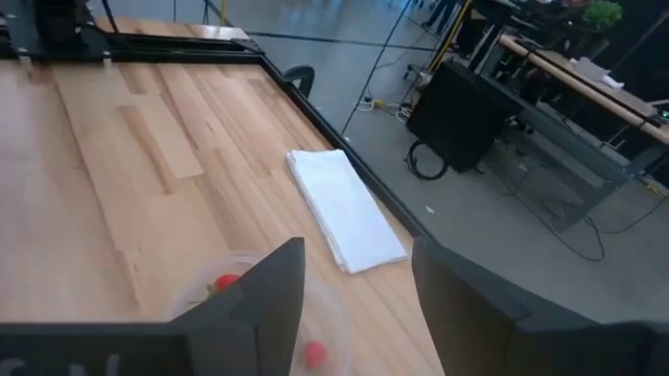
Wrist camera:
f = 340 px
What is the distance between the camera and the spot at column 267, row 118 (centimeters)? 63.7
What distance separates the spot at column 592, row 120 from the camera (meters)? 2.267
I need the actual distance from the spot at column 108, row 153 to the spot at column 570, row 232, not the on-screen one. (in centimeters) 280.4
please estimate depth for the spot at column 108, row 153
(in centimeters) 45.2
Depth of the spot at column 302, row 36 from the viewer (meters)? 3.243
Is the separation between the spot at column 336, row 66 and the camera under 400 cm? Yes.
